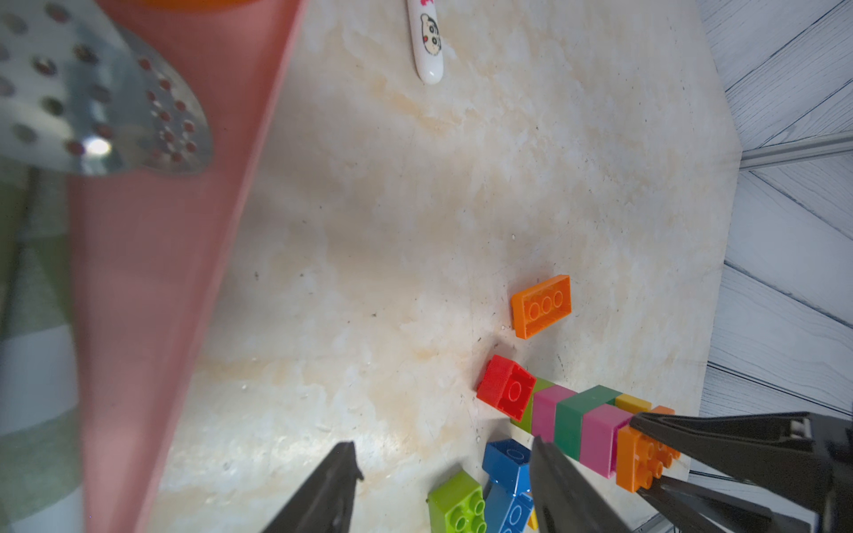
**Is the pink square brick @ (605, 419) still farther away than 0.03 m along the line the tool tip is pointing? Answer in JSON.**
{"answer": true}

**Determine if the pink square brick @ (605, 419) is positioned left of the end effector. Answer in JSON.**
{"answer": false}

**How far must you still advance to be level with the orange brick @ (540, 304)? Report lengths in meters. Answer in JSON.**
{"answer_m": 0.137}

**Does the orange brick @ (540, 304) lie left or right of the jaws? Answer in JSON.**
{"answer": "right"}

